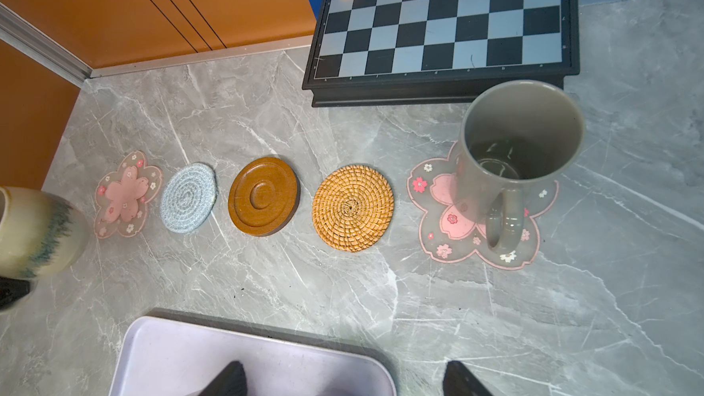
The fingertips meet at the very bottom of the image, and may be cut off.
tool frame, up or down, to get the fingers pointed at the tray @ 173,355 down
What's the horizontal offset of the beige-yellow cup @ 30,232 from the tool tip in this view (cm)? 33.9 cm left
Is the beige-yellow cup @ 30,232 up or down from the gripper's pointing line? down
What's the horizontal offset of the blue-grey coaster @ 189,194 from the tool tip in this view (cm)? 23.7 cm left
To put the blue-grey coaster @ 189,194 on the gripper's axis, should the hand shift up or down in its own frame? down
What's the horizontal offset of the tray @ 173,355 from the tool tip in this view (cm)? 22.5 cm left
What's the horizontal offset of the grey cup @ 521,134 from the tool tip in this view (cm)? 16.6 cm right
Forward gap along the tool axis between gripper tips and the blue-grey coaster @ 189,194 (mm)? 335 mm
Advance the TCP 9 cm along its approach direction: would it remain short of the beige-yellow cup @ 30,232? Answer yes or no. yes
